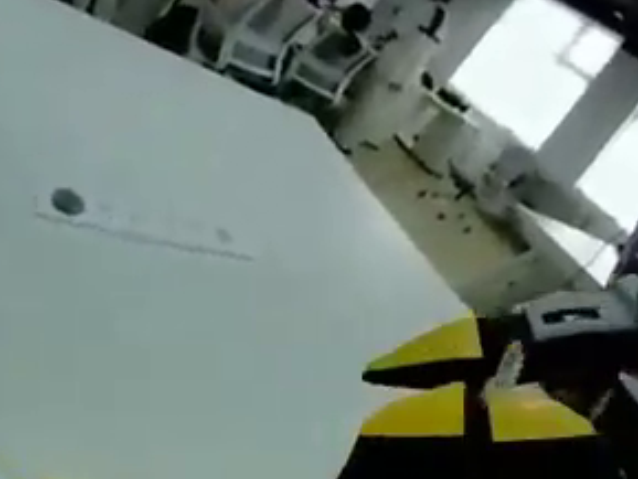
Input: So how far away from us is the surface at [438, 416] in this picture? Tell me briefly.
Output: 3.5 in or so.
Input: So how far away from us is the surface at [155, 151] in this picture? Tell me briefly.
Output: 26.1 in or so.
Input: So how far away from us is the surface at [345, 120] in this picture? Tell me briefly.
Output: 149.4 in or so.
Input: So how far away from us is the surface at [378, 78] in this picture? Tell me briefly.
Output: 139.8 in or so.
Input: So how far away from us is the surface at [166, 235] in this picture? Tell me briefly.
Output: 21.4 in or so.
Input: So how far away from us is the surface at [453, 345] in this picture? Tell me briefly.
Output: 7.0 in or so.
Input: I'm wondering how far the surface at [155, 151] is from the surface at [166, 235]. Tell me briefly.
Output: 7.1 in or so.
